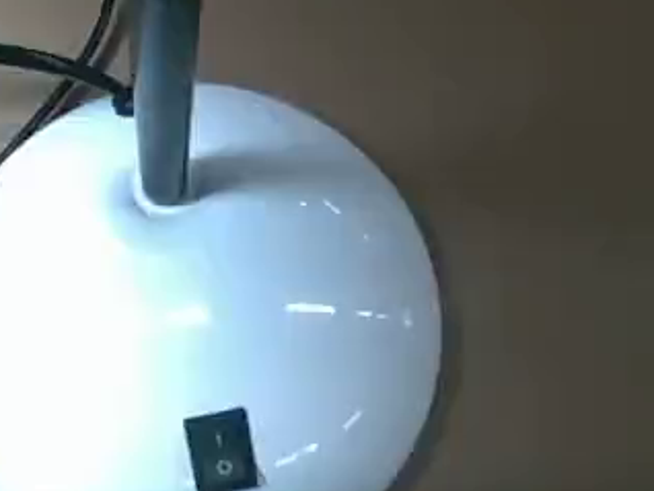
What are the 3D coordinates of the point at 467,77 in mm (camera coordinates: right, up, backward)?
(43, 52, -260)

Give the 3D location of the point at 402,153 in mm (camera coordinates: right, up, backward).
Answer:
(22, 28, -250)

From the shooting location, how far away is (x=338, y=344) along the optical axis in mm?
221

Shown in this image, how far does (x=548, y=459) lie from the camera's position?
23.4 cm

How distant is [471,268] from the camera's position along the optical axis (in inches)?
9.61

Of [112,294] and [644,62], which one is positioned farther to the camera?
[644,62]

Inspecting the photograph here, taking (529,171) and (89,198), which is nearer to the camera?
(89,198)

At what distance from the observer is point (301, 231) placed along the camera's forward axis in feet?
0.74

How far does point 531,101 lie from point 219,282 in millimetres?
116

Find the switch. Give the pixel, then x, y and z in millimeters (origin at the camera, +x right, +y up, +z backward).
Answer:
(221, 450), at (-25, -49, -187)

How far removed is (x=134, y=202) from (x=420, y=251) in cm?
8.2

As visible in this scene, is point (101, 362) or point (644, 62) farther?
point (644, 62)

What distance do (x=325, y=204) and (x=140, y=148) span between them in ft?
0.22

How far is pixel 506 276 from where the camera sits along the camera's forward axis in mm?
246

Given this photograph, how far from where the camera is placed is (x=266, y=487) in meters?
0.21

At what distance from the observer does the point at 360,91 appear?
0.829 feet

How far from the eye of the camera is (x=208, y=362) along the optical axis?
0.21 m

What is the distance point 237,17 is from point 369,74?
0.147 ft
